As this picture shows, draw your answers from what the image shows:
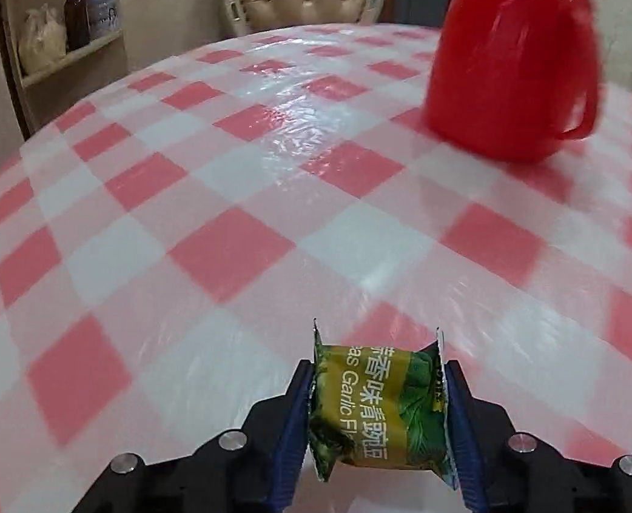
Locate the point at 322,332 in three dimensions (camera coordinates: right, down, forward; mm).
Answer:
(3, 35, 169)

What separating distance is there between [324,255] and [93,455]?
0.156 meters

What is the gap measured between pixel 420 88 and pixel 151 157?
0.967 feet

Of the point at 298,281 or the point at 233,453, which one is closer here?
the point at 233,453

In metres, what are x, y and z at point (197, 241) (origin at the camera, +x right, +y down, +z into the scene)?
(-0.070, -0.010, 0.213)

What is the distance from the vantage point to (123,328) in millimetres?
171

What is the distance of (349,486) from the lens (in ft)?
0.392

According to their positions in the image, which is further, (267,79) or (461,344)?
(267,79)

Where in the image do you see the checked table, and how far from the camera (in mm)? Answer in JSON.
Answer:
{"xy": [235, 252], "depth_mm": 205}

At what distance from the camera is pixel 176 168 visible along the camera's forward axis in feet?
0.881

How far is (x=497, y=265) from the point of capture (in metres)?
0.196

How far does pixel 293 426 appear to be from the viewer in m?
0.088

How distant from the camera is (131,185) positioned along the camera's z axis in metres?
0.257

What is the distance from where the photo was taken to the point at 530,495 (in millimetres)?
52

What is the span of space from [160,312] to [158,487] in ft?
0.391

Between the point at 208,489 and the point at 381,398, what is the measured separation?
0.057m

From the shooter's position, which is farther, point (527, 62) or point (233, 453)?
point (527, 62)

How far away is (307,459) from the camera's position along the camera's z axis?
126mm

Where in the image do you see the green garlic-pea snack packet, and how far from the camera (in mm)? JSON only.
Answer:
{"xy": [379, 410], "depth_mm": 99}
